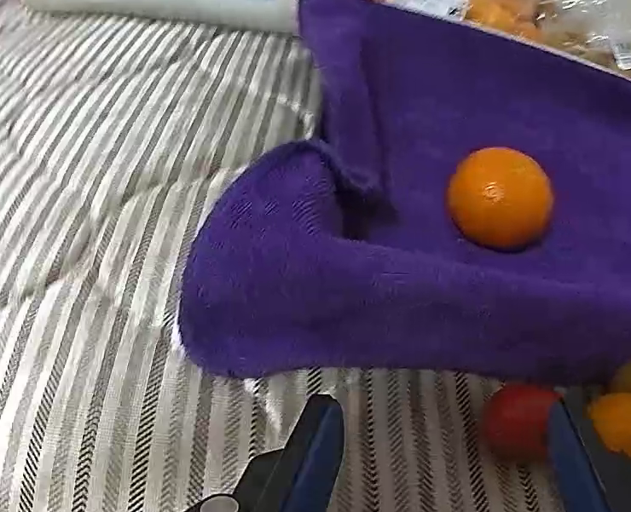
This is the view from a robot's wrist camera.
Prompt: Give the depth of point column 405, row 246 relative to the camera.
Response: Approx. 7.4 inches.

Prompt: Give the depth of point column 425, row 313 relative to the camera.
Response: Approx. 5.7 inches.

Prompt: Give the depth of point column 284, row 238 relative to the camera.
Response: Approx. 5.5 inches.

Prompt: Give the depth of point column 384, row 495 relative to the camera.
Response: Approx. 5.1 inches.

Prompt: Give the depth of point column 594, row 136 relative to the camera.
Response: Approx. 11.0 inches.

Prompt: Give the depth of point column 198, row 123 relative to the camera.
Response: Approx. 9.3 inches.

